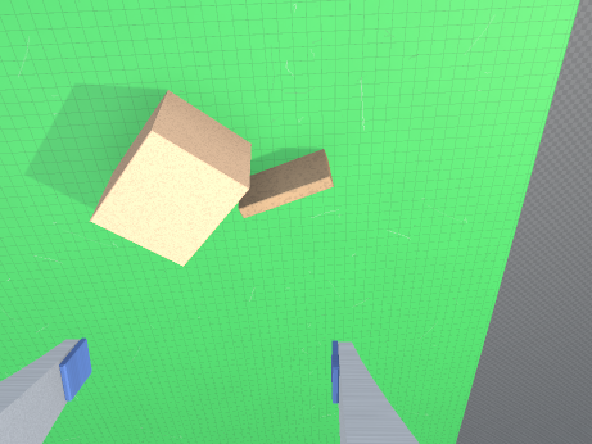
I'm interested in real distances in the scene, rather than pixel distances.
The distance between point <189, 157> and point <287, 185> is 10.1cm.
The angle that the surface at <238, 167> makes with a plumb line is 0 degrees.
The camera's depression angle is 53 degrees.
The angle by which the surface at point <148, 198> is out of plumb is 90 degrees.
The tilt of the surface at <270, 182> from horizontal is 90 degrees.
